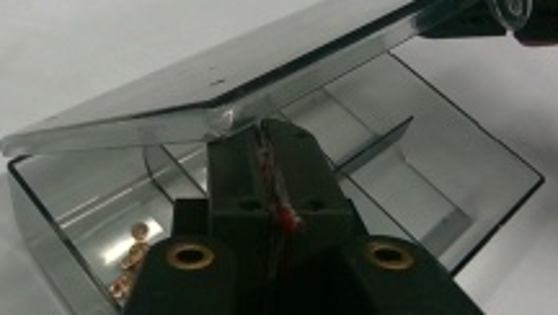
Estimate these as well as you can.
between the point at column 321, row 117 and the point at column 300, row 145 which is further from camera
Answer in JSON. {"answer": "point at column 321, row 117"}
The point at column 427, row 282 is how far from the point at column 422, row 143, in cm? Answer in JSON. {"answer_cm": 23.1}
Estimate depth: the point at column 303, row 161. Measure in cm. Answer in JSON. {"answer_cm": 9.3}
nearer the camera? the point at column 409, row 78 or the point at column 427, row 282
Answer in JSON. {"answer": "point at column 427, row 282"}
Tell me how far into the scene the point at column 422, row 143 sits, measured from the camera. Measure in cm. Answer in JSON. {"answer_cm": 29.4}
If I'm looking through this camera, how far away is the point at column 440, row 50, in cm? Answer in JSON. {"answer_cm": 38.0}
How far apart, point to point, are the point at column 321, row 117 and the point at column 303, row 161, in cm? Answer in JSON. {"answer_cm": 20.9}
